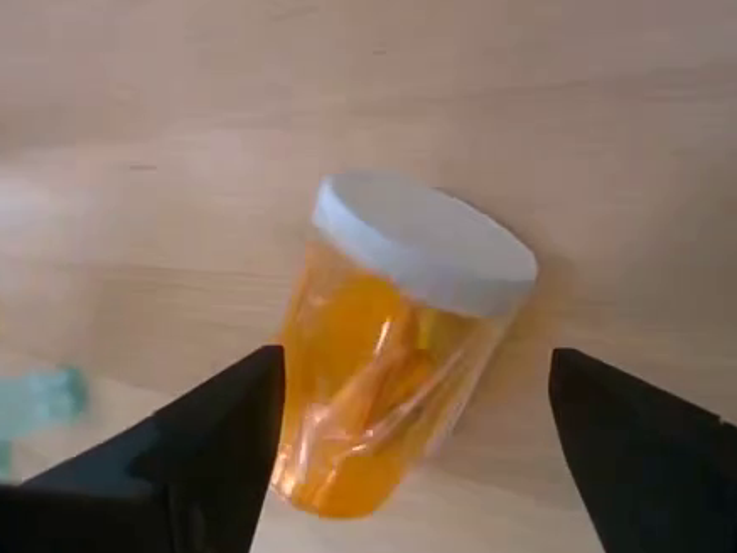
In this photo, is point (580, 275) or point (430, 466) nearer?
point (580, 275)

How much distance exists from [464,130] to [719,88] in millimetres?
52

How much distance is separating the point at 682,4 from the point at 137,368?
0.198 m

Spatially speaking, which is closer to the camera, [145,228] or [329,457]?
[329,457]

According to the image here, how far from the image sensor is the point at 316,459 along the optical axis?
0.115 metres

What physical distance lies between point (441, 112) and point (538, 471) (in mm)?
89

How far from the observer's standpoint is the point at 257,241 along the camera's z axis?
0.168 m

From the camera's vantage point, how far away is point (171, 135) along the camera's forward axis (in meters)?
0.185

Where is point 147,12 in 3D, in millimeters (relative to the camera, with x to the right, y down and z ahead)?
(-76, -91, 187)

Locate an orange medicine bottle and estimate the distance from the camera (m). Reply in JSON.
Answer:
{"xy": [398, 368], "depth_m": 0.111}

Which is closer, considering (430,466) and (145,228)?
(430,466)

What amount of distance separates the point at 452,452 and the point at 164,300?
0.373 feet

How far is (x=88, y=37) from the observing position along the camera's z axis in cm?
20.7

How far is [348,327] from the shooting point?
0.113 metres

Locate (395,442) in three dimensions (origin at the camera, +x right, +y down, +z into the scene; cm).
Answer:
(0.6, 3.5, 11.7)

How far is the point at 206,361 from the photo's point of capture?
183mm

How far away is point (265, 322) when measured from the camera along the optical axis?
16.9 cm

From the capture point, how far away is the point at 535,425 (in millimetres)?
127
